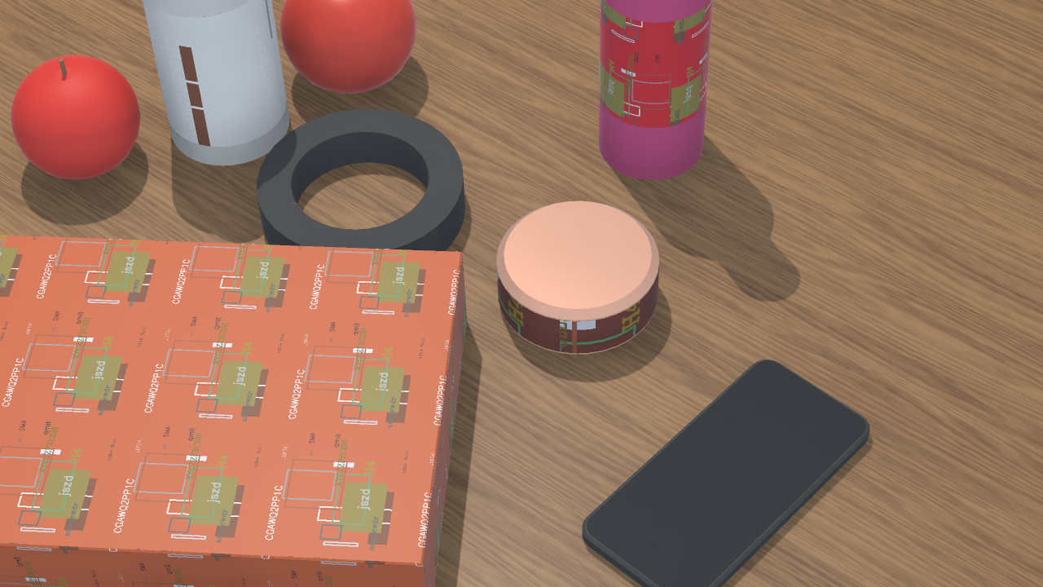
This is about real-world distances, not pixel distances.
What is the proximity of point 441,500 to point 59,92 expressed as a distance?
326 millimetres

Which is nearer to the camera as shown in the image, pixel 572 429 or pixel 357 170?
pixel 572 429

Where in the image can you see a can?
(578, 277)

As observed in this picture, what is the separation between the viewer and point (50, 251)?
100.1cm

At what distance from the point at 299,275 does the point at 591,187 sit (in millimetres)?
196

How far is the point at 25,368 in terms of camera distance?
3.114ft

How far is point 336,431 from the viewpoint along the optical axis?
91.8cm

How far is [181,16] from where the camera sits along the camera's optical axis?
1037mm

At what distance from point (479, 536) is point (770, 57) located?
383mm

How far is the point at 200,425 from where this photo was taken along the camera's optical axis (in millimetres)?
923

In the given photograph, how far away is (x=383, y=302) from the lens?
0.97 meters

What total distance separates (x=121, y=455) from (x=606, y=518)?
0.23 metres

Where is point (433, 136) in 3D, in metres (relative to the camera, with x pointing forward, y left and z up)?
(1.095, 0.050, 0.088)

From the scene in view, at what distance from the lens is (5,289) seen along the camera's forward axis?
984 mm

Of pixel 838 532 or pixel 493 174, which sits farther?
pixel 493 174

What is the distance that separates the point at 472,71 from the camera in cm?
116.7

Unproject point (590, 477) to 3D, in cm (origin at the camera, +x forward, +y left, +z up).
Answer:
(96.4, -3.4, -9.1)

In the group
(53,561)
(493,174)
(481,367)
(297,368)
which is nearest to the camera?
(53,561)
